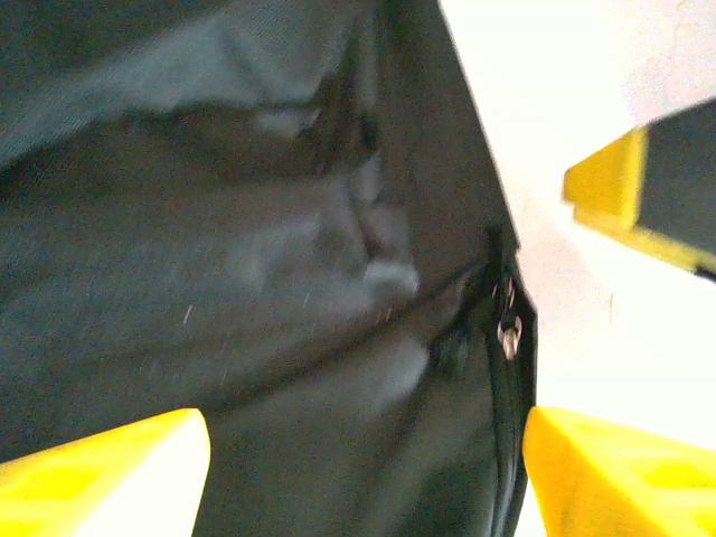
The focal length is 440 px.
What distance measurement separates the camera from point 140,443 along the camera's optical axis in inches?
2.98

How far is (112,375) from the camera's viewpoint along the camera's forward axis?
0.547 ft

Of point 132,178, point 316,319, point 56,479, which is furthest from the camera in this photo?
point 316,319

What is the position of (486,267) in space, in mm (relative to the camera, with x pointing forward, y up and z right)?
(228, -1, 66)

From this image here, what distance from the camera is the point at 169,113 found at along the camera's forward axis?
16.9cm

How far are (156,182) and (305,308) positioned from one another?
2.98 inches

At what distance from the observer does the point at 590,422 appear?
3.21 inches

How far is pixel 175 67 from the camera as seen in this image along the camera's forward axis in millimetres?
164

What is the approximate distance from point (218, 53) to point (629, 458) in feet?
0.593

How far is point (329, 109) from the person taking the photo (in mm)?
202

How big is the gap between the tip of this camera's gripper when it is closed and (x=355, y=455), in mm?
107

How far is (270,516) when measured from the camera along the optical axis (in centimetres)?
17.2

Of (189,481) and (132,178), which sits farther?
(132,178)

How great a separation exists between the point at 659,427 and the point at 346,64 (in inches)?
13.06

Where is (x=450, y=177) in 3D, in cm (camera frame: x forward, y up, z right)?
(22.6, 4.6, 4.7)

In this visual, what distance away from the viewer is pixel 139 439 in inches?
3.04

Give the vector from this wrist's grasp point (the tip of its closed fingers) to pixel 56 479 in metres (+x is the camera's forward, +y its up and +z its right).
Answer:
(-0.023, 0.000, -0.050)

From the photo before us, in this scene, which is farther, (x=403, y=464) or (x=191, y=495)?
(x=403, y=464)

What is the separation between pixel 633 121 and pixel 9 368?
1.468 ft

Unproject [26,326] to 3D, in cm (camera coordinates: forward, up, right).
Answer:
(16.0, -2.2, -12.2)

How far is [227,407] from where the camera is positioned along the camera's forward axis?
17.5 centimetres

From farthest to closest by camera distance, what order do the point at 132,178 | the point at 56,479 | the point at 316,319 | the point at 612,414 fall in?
the point at 612,414 > the point at 316,319 > the point at 132,178 > the point at 56,479

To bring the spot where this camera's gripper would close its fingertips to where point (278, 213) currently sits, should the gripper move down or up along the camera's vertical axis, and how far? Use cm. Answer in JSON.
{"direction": "up", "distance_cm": 5.6}

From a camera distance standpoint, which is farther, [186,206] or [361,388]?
[361,388]

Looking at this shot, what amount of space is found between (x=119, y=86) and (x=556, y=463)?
0.176 metres

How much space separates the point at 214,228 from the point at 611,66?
0.378 metres

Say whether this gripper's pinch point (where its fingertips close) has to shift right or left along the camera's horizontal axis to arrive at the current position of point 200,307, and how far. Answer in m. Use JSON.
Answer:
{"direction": "left", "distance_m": 0.062}
